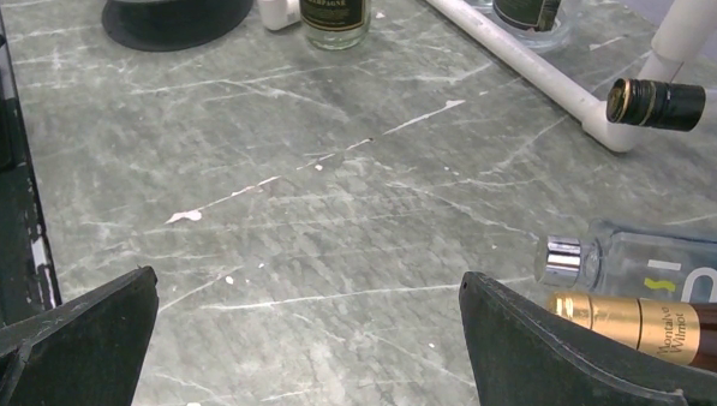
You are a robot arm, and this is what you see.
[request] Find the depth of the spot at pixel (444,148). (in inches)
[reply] Seen from the camera, the spot at pixel (444,148) lies at a depth of 20.6in.
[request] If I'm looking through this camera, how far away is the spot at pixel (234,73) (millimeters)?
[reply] The camera sees the spot at pixel (234,73) at a depth of 595mm.
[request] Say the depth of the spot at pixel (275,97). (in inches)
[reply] The spot at pixel (275,97) sits 22.4in from the camera.
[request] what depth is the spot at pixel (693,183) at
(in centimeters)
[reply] The spot at pixel (693,183) has a depth from the camera of 49.6cm.
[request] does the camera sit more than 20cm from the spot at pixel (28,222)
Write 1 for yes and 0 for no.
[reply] 1
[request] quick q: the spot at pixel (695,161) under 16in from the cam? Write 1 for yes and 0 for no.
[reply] 0
